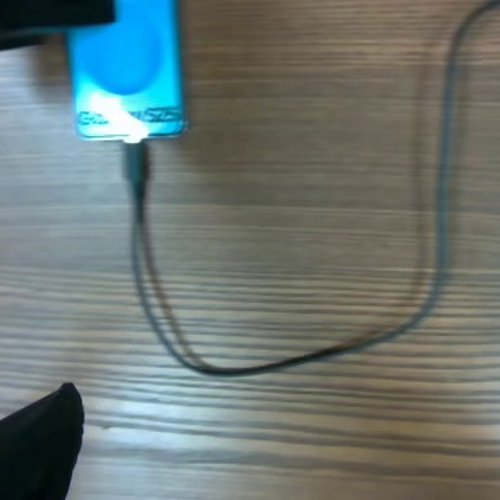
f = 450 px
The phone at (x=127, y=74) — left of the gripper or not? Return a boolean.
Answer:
True
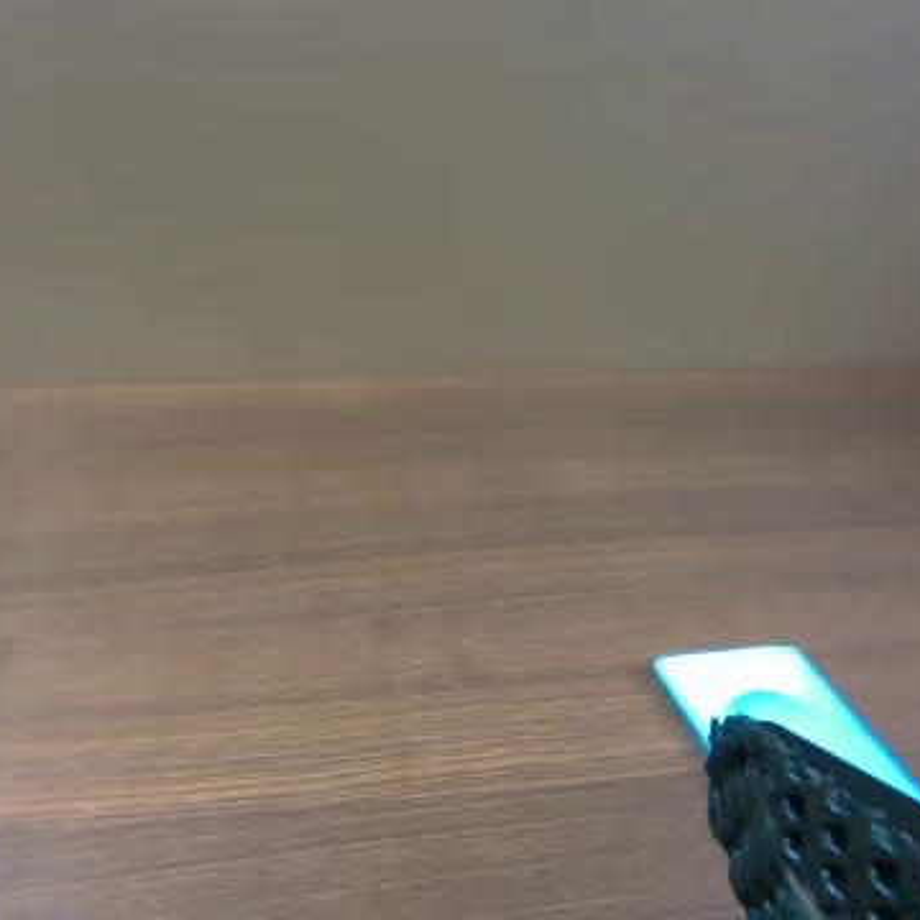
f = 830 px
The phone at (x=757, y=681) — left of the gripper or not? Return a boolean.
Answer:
False
